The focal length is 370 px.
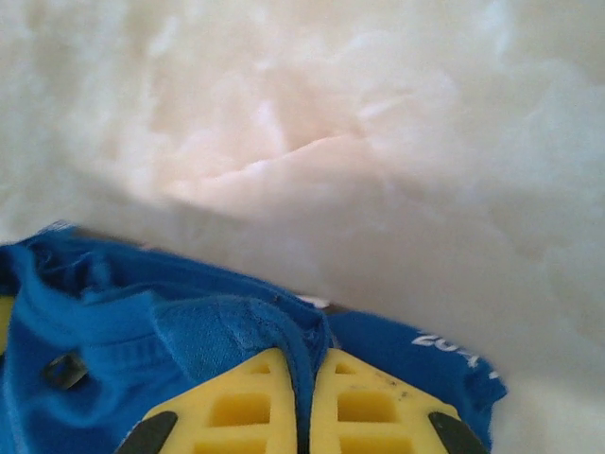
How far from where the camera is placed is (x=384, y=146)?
12.7cm

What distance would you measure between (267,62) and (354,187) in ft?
0.223

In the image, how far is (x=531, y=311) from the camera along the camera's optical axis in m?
0.103

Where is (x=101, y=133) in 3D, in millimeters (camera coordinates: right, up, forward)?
(-119, 57, 218)

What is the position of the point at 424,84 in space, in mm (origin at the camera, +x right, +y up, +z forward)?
(40, 48, 121)

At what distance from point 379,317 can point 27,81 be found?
0.305 meters

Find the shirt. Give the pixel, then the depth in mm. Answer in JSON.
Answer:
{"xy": [113, 331], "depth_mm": 139}

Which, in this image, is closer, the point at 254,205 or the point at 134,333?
the point at 134,333

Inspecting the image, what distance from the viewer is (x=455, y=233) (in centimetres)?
11.5

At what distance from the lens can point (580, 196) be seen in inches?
3.87

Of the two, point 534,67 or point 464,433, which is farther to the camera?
point 534,67

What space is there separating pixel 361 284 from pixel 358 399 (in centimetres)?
6.2

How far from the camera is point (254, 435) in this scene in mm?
58

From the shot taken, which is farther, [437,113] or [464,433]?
[437,113]

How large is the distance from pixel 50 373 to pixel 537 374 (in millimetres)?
175

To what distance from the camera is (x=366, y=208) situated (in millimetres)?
130

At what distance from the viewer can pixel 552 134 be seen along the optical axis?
0.102m

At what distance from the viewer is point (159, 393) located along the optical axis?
0.449ft
